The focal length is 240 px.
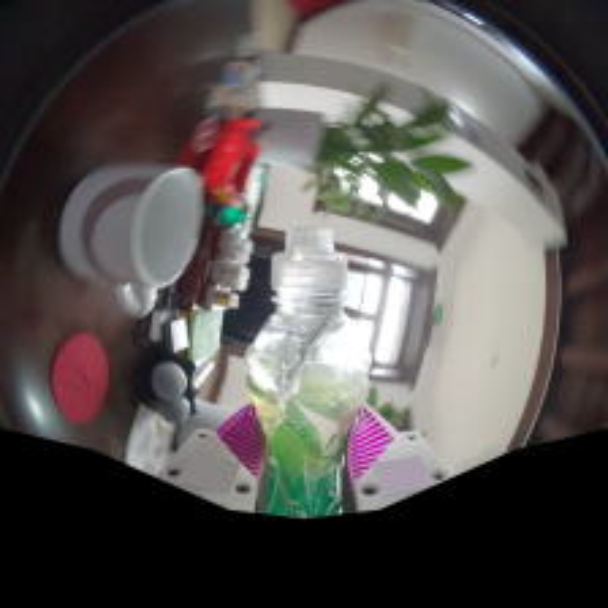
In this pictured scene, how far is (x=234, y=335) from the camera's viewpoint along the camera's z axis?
827 millimetres

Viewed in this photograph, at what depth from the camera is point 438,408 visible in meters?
2.697

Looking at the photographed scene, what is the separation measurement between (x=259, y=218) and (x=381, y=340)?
2.509m

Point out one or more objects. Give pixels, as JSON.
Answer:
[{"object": "clear bottle", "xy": [308, 381]}]

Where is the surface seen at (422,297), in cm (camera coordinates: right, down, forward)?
(176.6, -8.3, 329.5)

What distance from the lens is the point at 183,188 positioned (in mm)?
142

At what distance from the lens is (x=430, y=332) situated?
3119mm

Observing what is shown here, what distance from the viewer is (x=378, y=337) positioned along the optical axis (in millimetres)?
3401

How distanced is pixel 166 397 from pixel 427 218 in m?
3.816

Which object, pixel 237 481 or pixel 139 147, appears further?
pixel 139 147

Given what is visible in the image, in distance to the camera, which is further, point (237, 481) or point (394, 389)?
point (394, 389)

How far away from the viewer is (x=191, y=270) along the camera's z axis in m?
0.335

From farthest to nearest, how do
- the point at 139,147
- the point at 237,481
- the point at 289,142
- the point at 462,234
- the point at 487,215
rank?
the point at 462,234 > the point at 487,215 > the point at 289,142 > the point at 139,147 > the point at 237,481

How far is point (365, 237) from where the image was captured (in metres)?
3.196

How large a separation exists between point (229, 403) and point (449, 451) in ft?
9.859

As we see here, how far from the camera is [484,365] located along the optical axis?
206.6cm

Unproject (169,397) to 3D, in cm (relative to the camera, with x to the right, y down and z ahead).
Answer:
(-18.5, 12.9, 26.5)

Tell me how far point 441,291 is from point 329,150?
3.385 m
